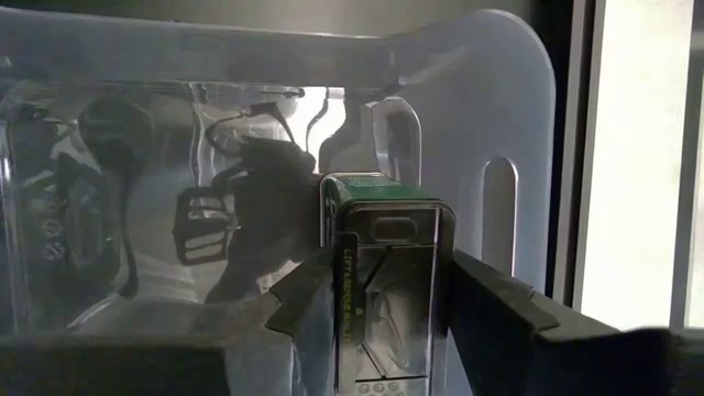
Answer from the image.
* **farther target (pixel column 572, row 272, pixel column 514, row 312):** Pixel column 572, row 272.
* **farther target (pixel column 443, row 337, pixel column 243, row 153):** Pixel column 243, row 153.
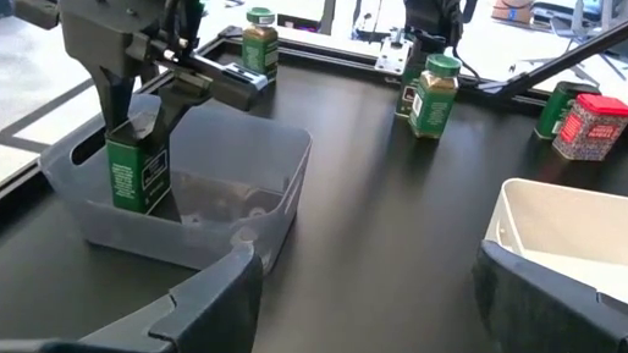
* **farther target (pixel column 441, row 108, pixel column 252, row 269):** Pixel column 441, row 108.
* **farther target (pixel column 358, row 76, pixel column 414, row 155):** Pixel column 358, row 76.
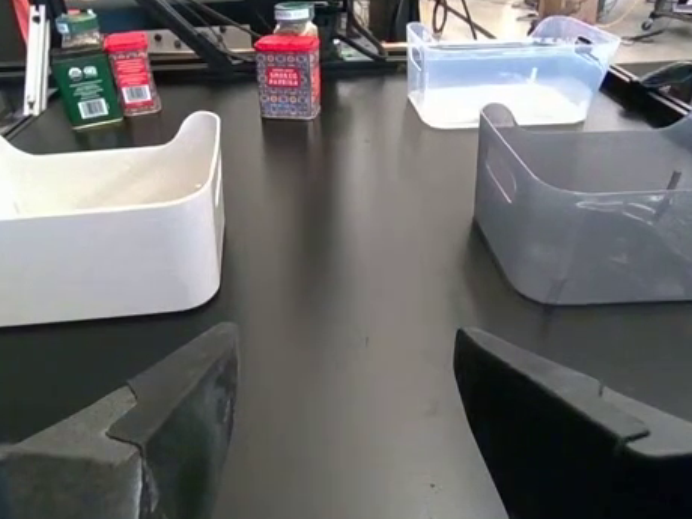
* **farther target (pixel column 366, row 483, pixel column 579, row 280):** Pixel column 579, row 280.
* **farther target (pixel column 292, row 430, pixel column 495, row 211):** Pixel column 495, row 211.
